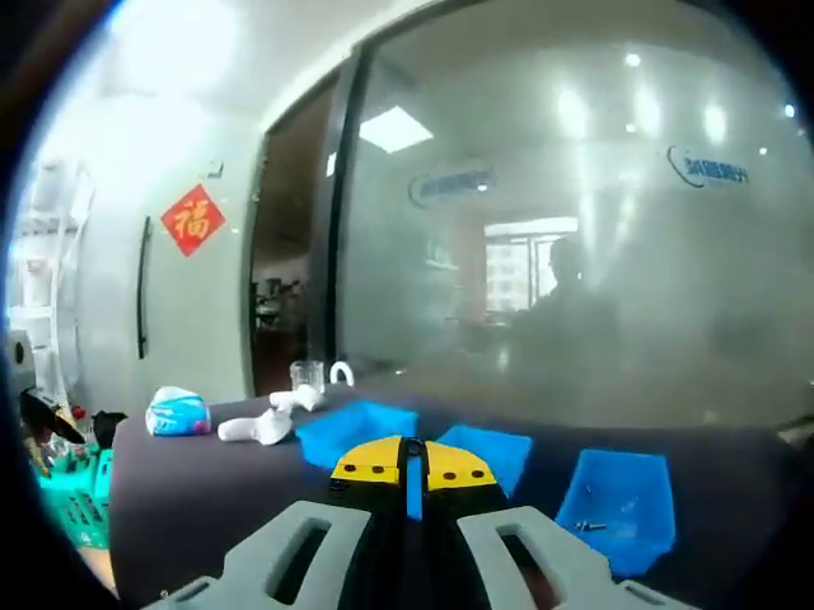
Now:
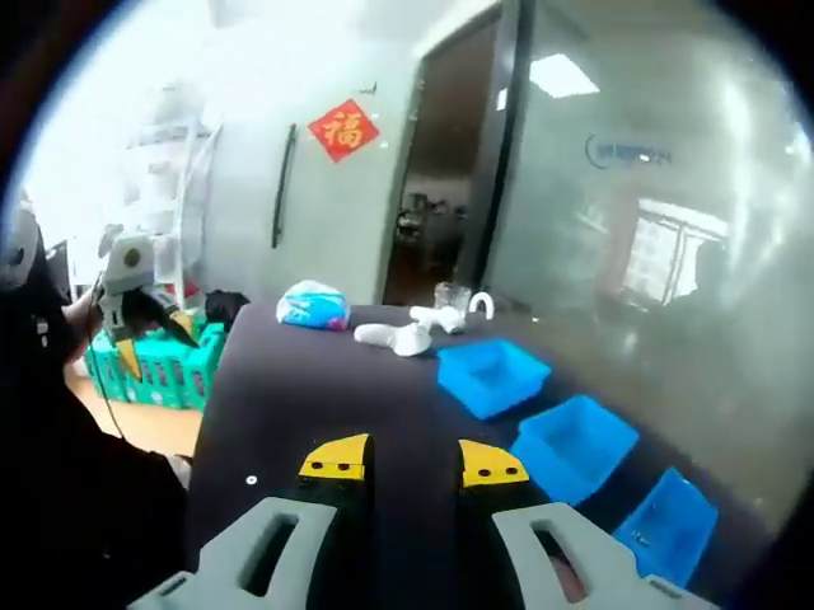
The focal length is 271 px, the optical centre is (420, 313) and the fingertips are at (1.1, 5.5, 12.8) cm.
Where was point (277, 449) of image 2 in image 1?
[179, 562]
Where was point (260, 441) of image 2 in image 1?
[163, 557]
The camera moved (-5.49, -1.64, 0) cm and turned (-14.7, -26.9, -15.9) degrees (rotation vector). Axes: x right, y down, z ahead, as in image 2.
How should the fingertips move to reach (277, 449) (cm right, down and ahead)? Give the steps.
In image 1: (179, 562)
Lens distortion: too large to triangulate
Estimated depth ≈ 23.0 cm
Right of the camera ≈ -15.1 cm
Down from the camera ≈ 14.4 cm
From the fingertips = (right, down, depth) − fingertips = (-15.1, 14.4, 23.0) − (1.1, 5.5, 12.8) = (-16.2, 8.9, 10.2) cm
If I closed now, would that point be between the fingertips? no
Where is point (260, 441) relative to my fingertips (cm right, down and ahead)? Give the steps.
In image 1: (163, 557)
Lens distortion: too large to triangulate
Estimated depth ≈ 23.0 cm
Right of the camera ≈ -17.4 cm
Down from the camera ≈ 13.9 cm
From the fingertips = (right, down, depth) − fingertips = (-17.4, 13.9, 23.0) − (1.1, 5.5, 12.8) = (-18.5, 8.4, 10.2) cm
If I closed now, would that point be between the fingertips? no
